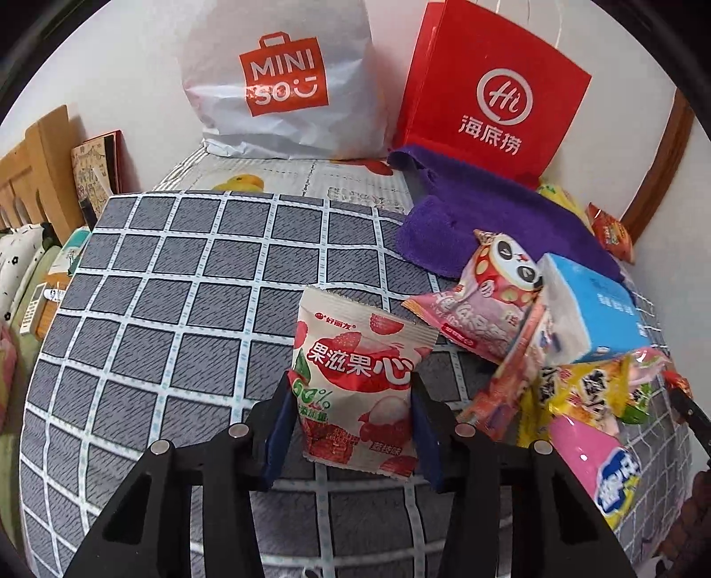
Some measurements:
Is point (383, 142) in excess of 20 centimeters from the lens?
yes
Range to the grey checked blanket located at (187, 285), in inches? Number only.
6.2
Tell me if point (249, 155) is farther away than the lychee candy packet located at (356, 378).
yes
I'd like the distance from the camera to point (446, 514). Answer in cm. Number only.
10.2
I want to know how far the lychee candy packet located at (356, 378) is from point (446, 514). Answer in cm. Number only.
8.9
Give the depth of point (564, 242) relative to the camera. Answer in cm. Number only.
31.4
